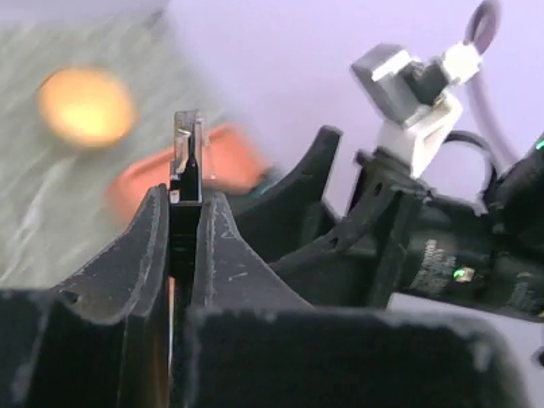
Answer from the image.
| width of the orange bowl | 5 in. |
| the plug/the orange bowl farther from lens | The orange bowl. |
